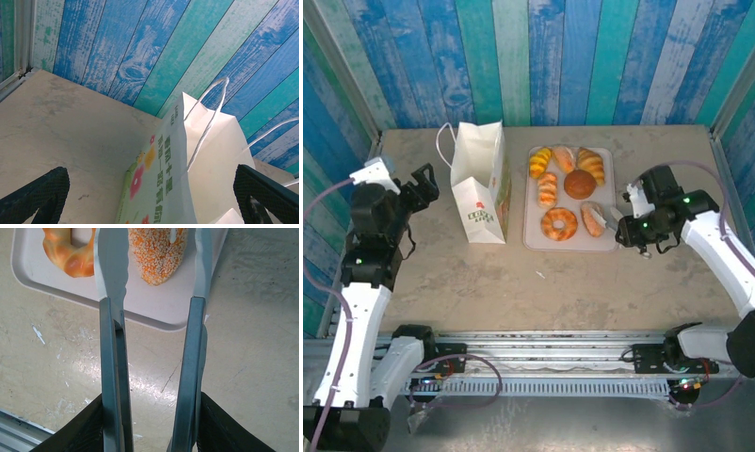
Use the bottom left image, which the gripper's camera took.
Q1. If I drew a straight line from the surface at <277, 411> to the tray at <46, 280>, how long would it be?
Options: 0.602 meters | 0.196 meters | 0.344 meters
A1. 0.344 meters

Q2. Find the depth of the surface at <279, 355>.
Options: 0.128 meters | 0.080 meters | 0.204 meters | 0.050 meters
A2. 0.204 meters

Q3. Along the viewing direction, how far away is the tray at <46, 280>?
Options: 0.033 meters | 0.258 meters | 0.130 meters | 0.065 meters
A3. 0.258 meters

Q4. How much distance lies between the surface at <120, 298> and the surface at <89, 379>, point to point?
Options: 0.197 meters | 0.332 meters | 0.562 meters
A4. 0.197 meters

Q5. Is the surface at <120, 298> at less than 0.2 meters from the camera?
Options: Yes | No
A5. Yes

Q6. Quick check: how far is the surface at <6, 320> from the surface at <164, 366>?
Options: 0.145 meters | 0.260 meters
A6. 0.260 meters

